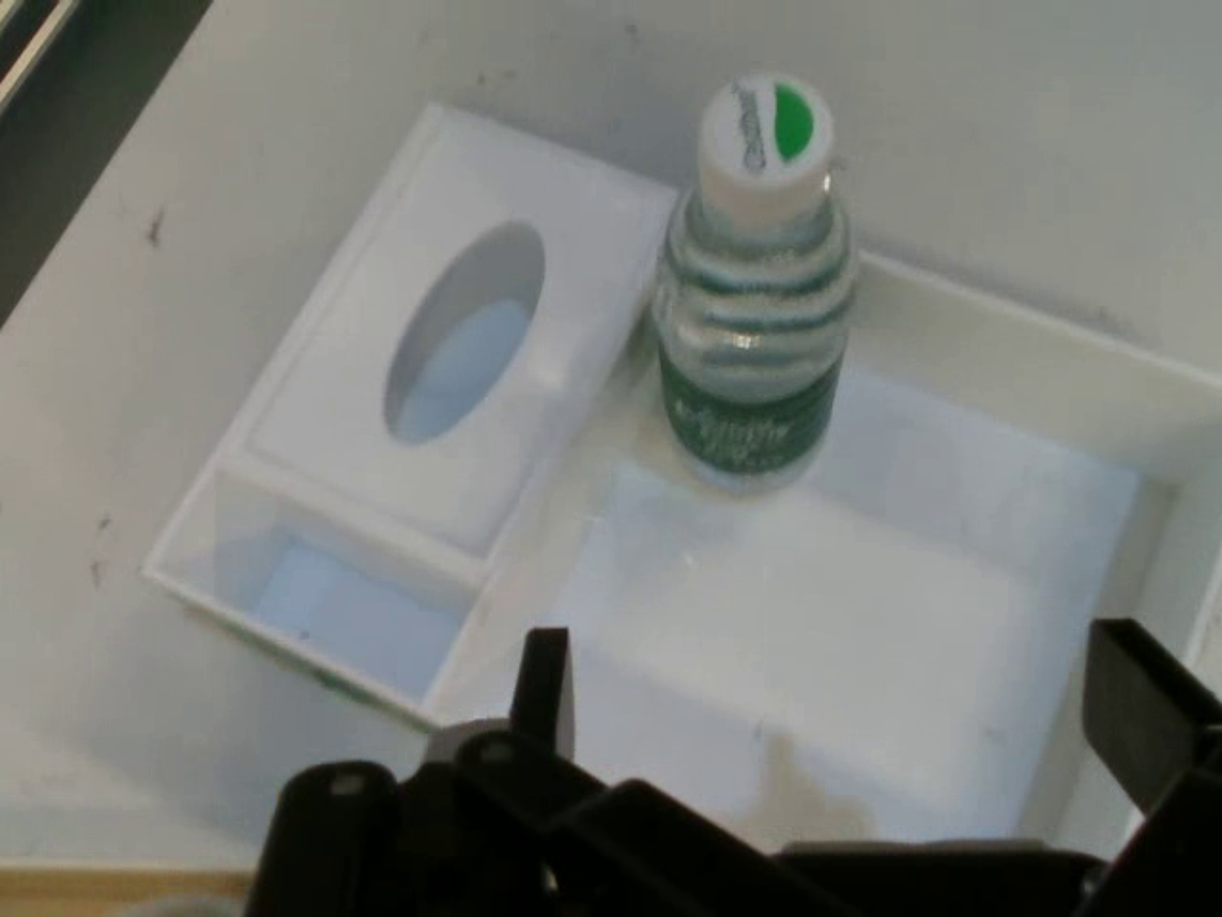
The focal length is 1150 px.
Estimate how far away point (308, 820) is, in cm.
11.6
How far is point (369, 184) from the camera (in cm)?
51.4
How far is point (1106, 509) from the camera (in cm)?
42.5
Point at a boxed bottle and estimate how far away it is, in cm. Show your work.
Position in the image: (753, 287)
Edge pixels: (659, 259), (853, 291)
Span in pixels = sqrt((853 - 659)^2 + (291 - 259)^2) = 197 px
Actual span ≈ 5.5 cm
Distance from the camera = focal length * actual span / span in pixels = 1150 * 5.5 / 197 = 32.1 cm
